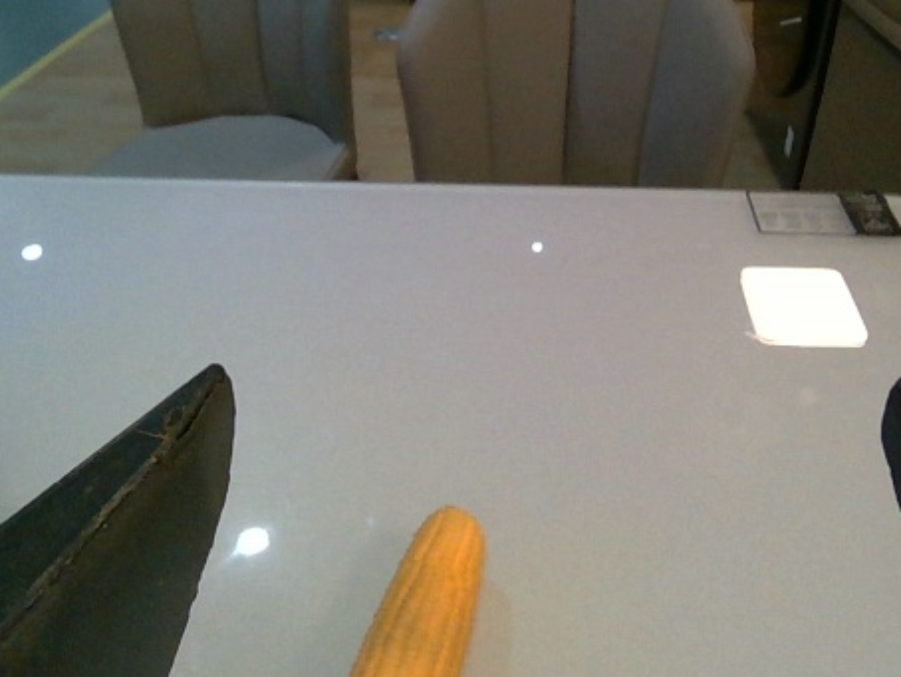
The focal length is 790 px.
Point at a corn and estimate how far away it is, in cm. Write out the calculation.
Position in the image: (423, 600)
Edges: (386, 591), (473, 626)
Size in the image = sqrt((473 - 386)^2 + (626 - 591)^2) = 94 px
Real size: about 4.6 cm
Distance = focal length * real size / size in the image = 790 * 4.6 / 94 = 38.7 cm
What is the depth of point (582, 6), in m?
1.014
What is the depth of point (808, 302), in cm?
66.8
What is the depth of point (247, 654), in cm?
40.3
